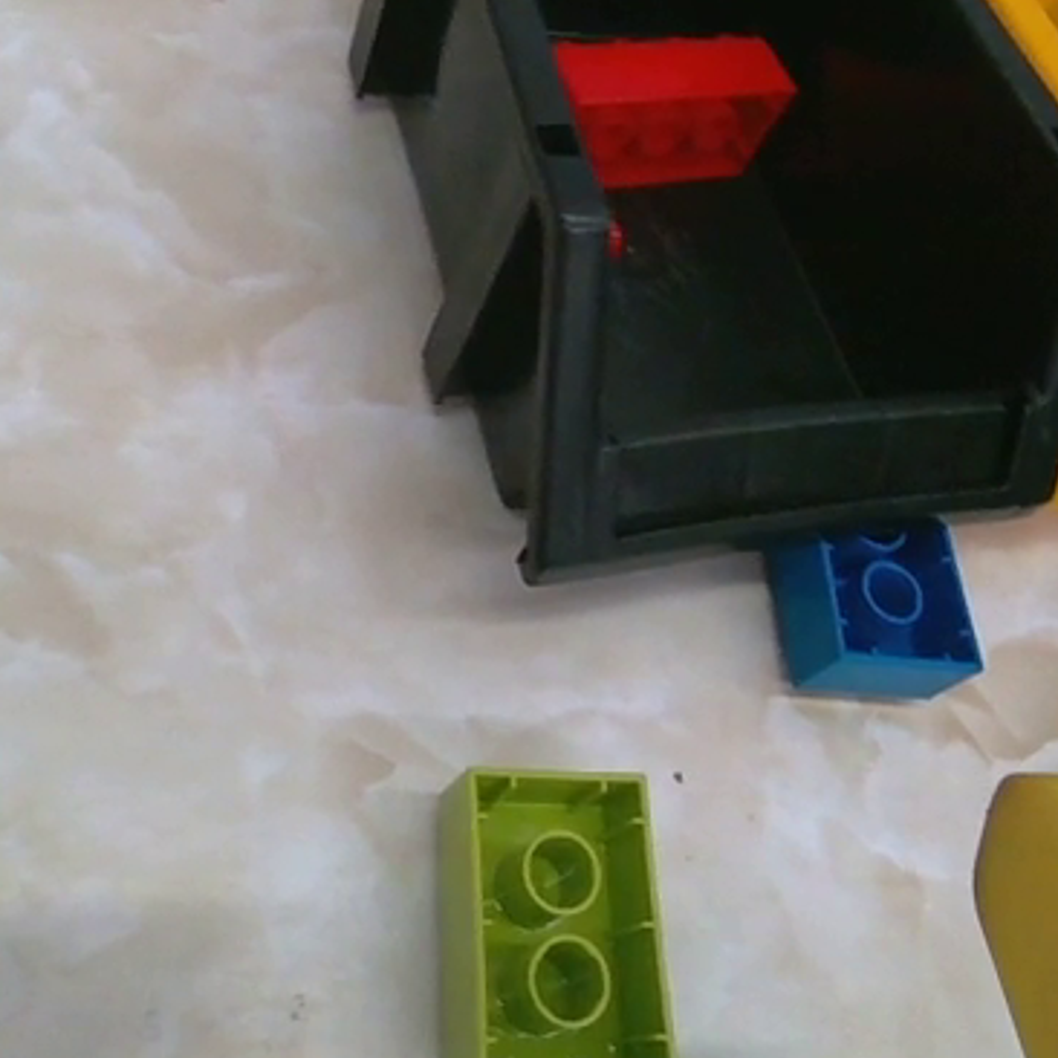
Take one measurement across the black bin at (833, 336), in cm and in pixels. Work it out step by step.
True size ≈ 13.6 cm
Edge pixels: (409, 158), (1027, 64)
Apparent size = √((1027 - 409)² + (158 - 64)²) = 625 px
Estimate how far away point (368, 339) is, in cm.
25.4
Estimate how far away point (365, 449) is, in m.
0.240
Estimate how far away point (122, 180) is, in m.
0.260
